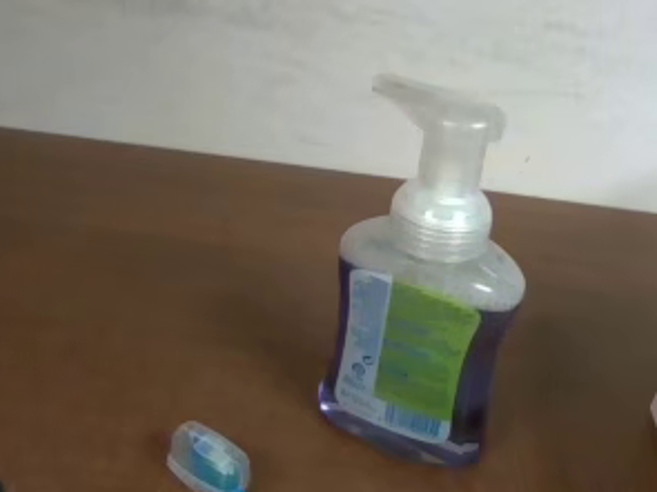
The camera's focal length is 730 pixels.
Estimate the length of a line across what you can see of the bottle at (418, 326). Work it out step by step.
Actual span ≈ 16.5 cm
Endpoints: (392, 450), (468, 98)
Apparent span = √((468 - 392)² + (450 - 98)²) = 360 px
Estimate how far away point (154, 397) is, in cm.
35.5
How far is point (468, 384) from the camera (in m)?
0.315
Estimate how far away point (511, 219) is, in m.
0.590
